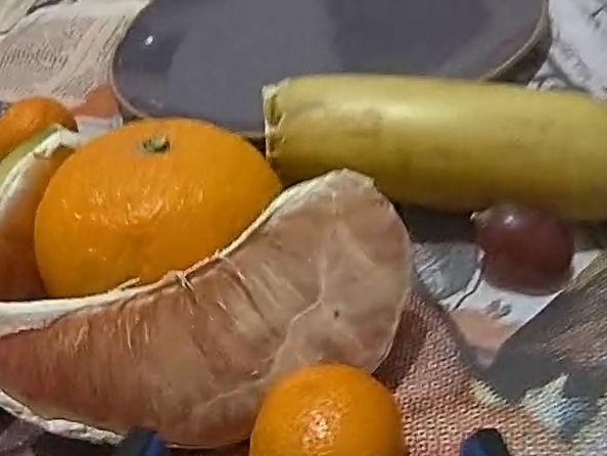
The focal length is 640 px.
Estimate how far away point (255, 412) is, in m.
0.13
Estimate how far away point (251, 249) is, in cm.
12.8
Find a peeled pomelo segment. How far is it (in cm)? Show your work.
Pixel: (183, 357)
Endpoints: (175, 273), (239, 440)
Apparent size = sqrt((239 - 175)^2 + (440 - 273)^2) = 179 px
Physical size: about 3.8 cm
Distance = focal length * physical size / apparent size = 640 * 3.8 / 179 = 13.6 cm
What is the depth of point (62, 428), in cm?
13.3
